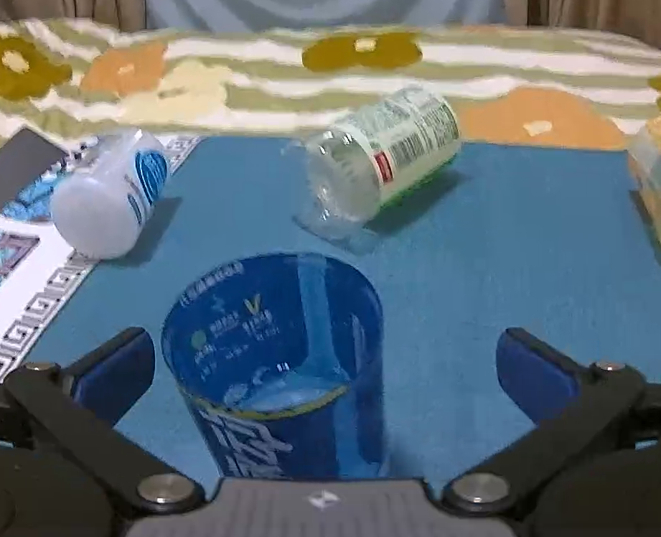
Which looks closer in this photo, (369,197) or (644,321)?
(644,321)

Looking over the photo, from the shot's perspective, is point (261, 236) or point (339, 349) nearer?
point (339, 349)

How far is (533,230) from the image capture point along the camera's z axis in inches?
11.75

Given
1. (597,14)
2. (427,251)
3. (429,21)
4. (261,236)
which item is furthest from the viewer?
(429,21)

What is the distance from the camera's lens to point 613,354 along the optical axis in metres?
0.223

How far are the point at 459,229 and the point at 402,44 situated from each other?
2.855 feet

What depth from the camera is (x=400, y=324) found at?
0.255 metres

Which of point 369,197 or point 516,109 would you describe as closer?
point 369,197

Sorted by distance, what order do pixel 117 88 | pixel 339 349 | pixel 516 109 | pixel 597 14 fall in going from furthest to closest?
pixel 597 14, pixel 117 88, pixel 516 109, pixel 339 349

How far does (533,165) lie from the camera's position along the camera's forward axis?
0.356 metres

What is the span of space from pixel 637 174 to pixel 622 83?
75.1 centimetres

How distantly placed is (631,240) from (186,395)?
26.6 centimetres

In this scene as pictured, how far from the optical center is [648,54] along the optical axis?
1.021m

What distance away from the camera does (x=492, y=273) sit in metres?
0.276

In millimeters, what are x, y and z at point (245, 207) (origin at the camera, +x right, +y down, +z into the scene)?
(-56, -40, 348)

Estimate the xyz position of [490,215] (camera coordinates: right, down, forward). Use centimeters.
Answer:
(9.7, -3.1, 31.4)

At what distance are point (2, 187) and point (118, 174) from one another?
0.450m

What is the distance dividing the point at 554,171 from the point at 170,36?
1153mm

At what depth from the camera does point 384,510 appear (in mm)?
57

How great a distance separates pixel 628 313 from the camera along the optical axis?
0.240 metres

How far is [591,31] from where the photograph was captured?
1136 millimetres

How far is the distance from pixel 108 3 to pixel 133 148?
144.9 cm

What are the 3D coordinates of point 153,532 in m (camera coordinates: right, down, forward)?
(-0.019, 0.029, 0.051)
